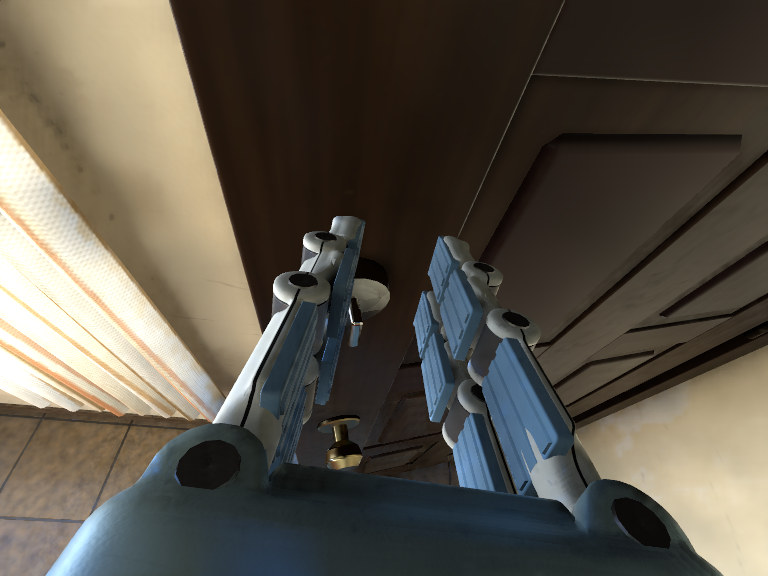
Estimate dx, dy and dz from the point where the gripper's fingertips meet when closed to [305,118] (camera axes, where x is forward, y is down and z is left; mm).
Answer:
(2, -75, 36)

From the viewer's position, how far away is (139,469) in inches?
48.70

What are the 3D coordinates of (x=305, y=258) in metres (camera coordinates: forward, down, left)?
(0.123, -0.010, 0.027)

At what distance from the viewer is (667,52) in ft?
0.534

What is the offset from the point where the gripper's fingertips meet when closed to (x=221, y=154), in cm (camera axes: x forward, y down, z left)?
(0.7, -6.2, 7.4)

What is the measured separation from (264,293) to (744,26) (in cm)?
28.3

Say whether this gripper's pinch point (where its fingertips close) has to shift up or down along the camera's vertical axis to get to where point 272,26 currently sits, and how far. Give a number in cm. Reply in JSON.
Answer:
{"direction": "up", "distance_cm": 9.3}

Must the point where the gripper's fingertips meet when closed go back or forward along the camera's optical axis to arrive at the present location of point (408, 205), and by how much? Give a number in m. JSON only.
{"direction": "forward", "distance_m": 0.057}

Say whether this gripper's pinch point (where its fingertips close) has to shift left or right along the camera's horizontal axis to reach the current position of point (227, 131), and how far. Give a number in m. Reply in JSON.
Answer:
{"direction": "left", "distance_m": 0.068}

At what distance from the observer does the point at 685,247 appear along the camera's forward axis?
32.6 centimetres

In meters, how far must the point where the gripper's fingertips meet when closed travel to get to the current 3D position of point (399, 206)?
0.076

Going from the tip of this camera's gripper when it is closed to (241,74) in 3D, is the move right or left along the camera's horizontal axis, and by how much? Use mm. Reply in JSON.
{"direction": "left", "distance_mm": 55}

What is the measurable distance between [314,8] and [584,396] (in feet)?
3.187

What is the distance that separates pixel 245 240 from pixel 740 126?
12.04 inches

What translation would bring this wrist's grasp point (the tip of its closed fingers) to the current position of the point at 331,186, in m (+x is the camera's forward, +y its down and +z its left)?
(0.034, -0.055, 0.030)

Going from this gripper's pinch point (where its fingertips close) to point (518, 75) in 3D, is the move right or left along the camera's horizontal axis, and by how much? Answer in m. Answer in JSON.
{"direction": "right", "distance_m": 0.055}

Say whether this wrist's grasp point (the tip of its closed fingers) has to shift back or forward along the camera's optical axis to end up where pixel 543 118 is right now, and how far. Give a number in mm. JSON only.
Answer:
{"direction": "forward", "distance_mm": 36}

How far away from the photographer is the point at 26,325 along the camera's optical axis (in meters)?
0.543

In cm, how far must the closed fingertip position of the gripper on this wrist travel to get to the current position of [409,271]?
11.5

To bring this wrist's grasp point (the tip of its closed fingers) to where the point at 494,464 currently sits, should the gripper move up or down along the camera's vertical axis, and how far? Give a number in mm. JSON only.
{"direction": "down", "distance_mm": 42}
